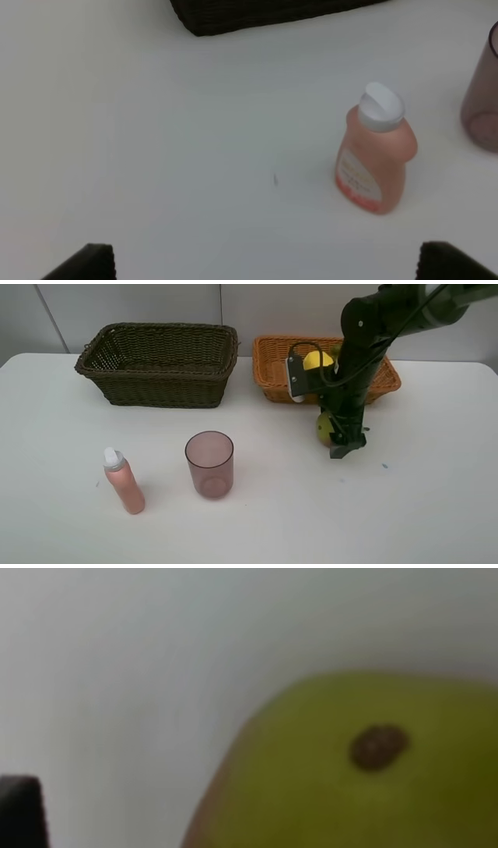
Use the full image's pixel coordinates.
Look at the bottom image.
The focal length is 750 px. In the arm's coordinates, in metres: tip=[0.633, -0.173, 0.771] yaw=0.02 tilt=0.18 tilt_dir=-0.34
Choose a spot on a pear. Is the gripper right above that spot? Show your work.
Pear: pixel (406, 806)
Spot straight below the gripper: (313, 711)
Offset right in the image ≈ 0.003 m
Offset up in the image ≈ 0.018 m (as if seen from straight overhead; perspective puts the point's pixel below the landing spot)
Image right, in the arm's axes = (cos(yaw), sin(yaw)) = (cos(0.02), sin(0.02)) = (1.000, 0.020)
Image up, in the arm's axes = (-sin(yaw), cos(yaw)) = (-0.020, 1.000)
Move = offset right · image right + offset up · image up = 0.003 · (1.000, 0.020) + 0.018 · (-0.020, 1.000) = (0.003, 0.018) m
New position = tip + move = (0.633, -0.173) + (0.003, 0.018) = (0.636, -0.155) m
Distance to move = √(0.003² + 0.018²) = 0.018 m
Lined up (within 0.02 m)? 0.018 < 0.02, so yes
